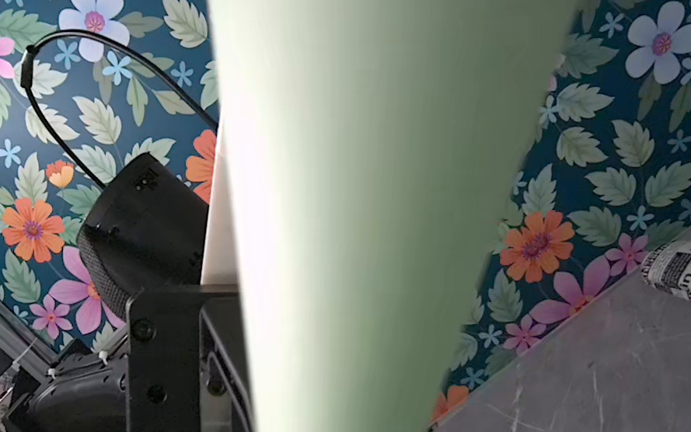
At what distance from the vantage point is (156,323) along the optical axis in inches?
6.54

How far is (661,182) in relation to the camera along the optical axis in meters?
0.784

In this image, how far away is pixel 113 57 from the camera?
66.6 cm

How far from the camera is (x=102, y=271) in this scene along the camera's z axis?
23.1cm

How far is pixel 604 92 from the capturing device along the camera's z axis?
751 mm

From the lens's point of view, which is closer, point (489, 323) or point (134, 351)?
point (134, 351)

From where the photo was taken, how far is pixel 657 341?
0.623 meters

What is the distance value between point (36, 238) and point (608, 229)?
2.665 ft

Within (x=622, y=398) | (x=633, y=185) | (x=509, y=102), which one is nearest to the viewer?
(x=509, y=102)

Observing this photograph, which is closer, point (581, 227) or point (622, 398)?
point (622, 398)

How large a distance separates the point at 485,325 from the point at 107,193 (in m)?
0.673

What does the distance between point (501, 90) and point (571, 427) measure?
2.101 feet

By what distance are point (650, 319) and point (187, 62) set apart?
63.3cm

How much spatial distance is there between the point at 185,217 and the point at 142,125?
19.65 inches

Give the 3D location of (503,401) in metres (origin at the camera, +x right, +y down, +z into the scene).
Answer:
(0.204, 0.231, 0.703)

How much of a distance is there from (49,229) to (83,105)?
0.173 meters

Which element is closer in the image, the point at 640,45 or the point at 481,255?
the point at 481,255

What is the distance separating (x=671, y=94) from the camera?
759 millimetres

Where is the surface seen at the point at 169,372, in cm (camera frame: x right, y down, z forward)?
(-6.2, 5.1, 17.2)

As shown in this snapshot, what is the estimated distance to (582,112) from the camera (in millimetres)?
753

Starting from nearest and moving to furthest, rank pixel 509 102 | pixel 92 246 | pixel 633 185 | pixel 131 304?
pixel 509 102 < pixel 131 304 < pixel 92 246 < pixel 633 185

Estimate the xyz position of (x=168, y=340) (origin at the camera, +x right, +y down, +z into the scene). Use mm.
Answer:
(-60, 40, 169)

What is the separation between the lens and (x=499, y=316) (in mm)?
805
